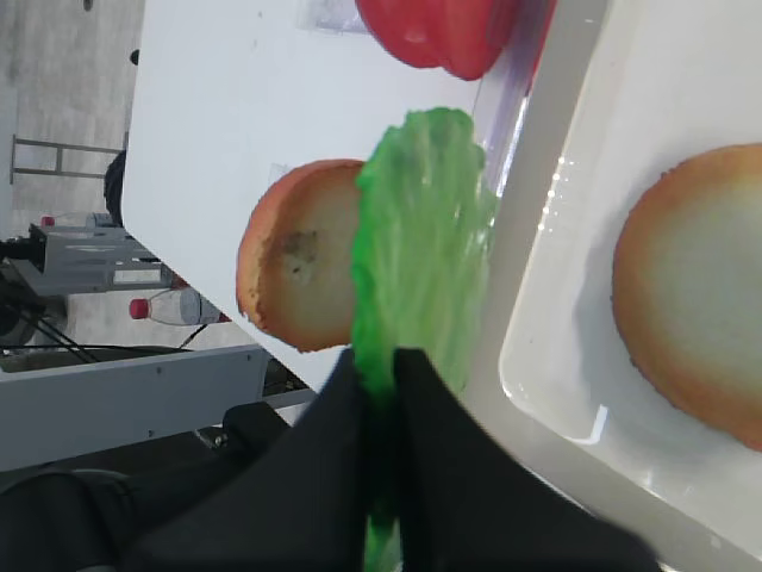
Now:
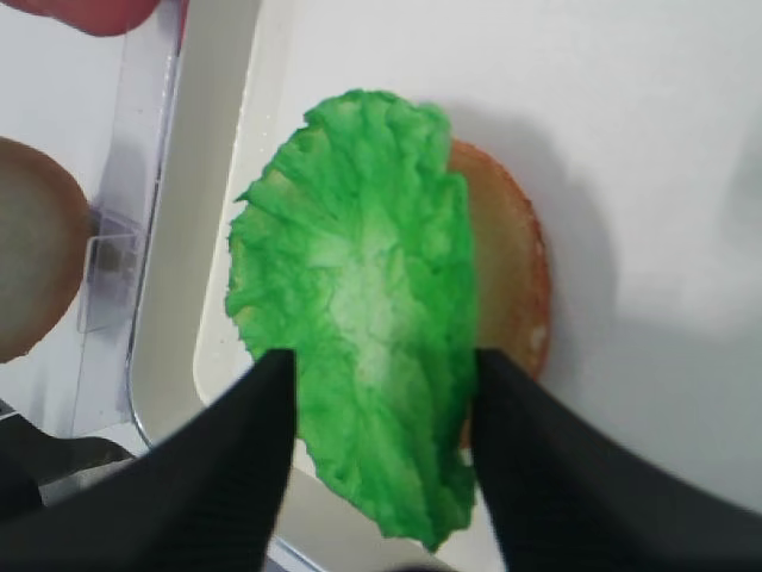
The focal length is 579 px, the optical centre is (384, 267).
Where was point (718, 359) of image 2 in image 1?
out of view
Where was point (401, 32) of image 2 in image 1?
[745, 61]
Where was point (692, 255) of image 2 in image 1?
out of view
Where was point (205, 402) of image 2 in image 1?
[507, 394]
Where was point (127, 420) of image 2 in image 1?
hidden
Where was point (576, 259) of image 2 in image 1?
out of view
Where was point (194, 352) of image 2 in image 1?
[500, 348]
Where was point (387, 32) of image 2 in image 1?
[729, 62]
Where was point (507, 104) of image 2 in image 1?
out of view
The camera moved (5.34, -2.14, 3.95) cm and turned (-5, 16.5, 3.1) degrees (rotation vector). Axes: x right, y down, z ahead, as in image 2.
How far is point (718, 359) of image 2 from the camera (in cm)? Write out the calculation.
In image 1: out of view, so can't triangulate
Depth ≈ 15.1 cm
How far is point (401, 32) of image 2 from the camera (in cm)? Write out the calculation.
In image 1: (745, 61)
Lens distortion: small
Without the rotation = (745, 61) rotated by (5, -16.5, -3.1) degrees = (541, 17)
Parallax in x = 541 - 401 = 140 px
Pixels from centre = 541 - 384 = 157 px
Depth = (focal length * move right - pixels from centre * move ahead) / parallax = (579 * 5.34 - 157 * 3.95) / 140 = (3091.86 - 620.15) / 140 = 2471.71 / 140 = 17.7 cm
